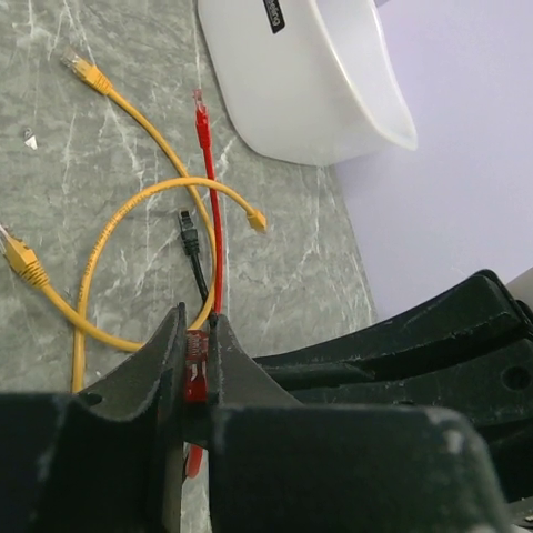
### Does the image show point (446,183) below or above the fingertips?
Above

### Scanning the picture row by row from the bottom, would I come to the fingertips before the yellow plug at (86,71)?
Yes

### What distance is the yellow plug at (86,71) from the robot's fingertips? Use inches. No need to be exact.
About 10 inches

